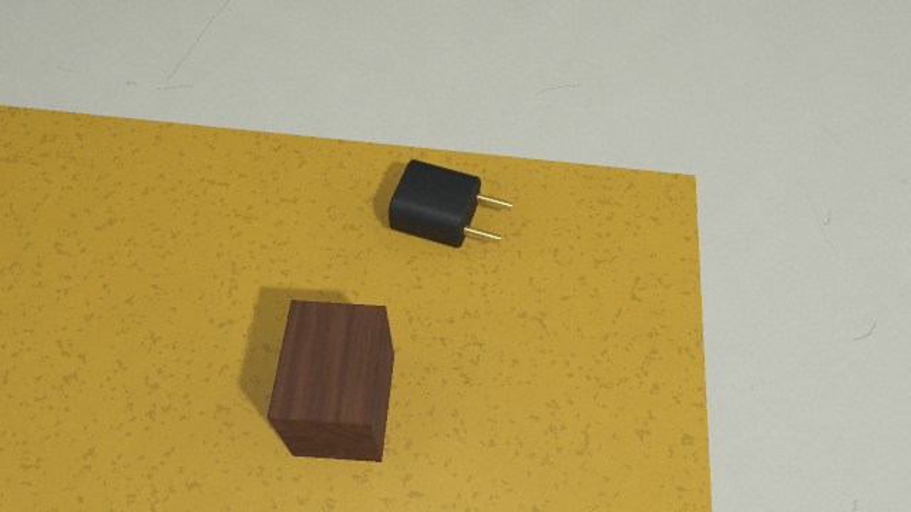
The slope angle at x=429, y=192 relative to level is 0 degrees.
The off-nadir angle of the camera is 31 degrees.
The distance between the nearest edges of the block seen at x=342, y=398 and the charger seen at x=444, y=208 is 57 millimetres.
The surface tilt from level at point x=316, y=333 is 0 degrees.
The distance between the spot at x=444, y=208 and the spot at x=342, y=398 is 107 millimetres.
